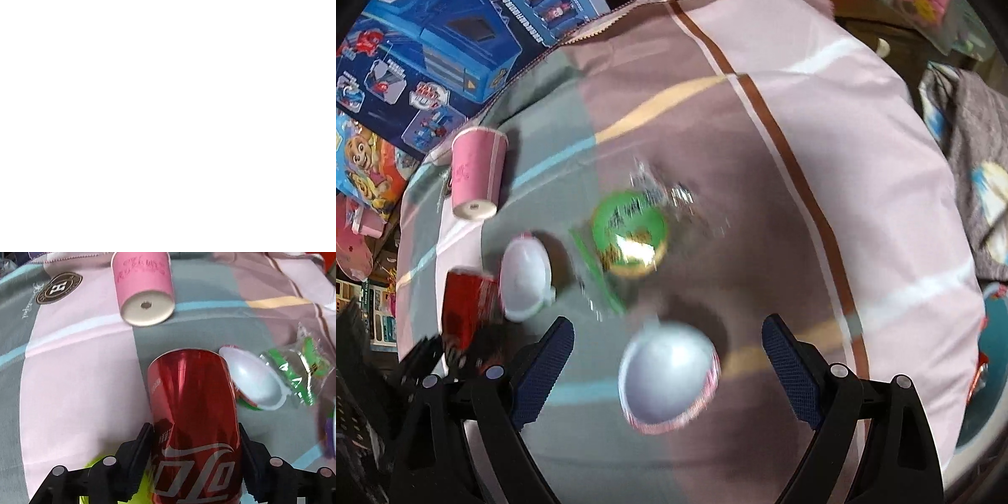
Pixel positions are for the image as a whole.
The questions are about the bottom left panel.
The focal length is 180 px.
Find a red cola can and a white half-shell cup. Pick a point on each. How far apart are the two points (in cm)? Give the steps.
Red cola can: at (193, 435), depth ≈ 7.9 cm
White half-shell cup: at (255, 385), depth ≈ 14.4 cm
Gap across the image ≈ 5.7 cm
Depth gap = 14.4 − 7.9 = 6.5 cm
Distance = √(gap across the image² + depth gap²) = √(5.7² + 6.5²) = 8.6 cm
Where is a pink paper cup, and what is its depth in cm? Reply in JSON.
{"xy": [144, 280], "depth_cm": 13.3}
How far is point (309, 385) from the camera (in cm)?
16.1
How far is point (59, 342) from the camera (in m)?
0.149
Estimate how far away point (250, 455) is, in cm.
8.1
